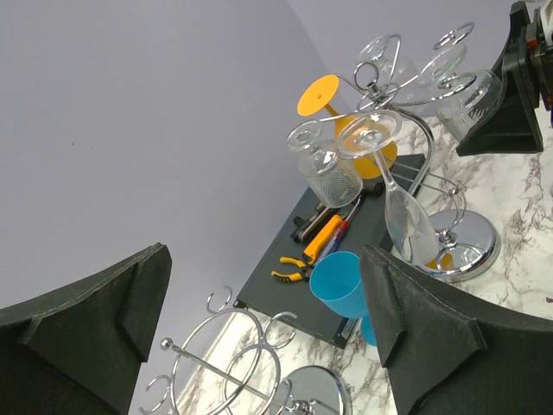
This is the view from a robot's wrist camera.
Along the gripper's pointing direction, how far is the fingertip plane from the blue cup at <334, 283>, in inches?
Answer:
Still 6.8 in.
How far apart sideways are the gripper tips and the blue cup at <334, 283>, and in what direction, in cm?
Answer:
Maybe 9.4 cm right.
